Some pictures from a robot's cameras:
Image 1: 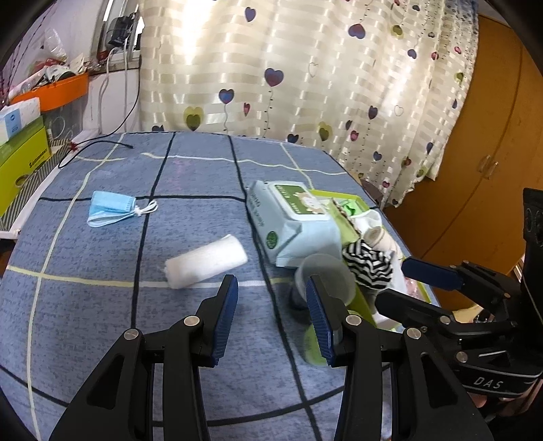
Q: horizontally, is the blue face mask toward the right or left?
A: Left.
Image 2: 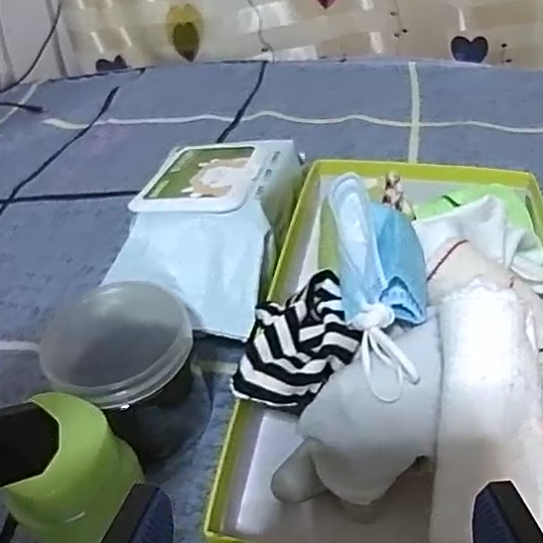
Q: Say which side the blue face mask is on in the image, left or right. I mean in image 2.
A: Right.
